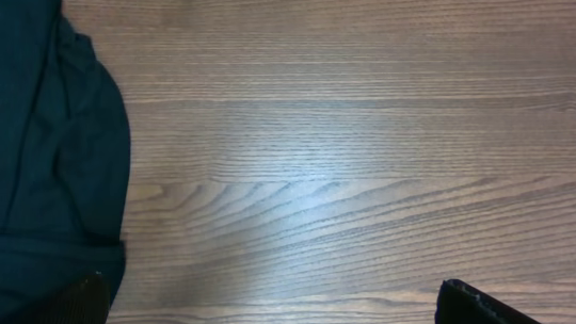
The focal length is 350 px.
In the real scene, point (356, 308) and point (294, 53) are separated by 28.6 centimetres, point to point.
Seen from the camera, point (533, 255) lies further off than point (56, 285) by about 10.1 centimetres.
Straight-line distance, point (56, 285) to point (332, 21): 39.4 centimetres.
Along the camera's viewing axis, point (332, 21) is 40.6 centimetres out.
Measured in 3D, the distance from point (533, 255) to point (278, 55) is 37.1 centimetres.
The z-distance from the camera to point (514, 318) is 7.1 centimetres.
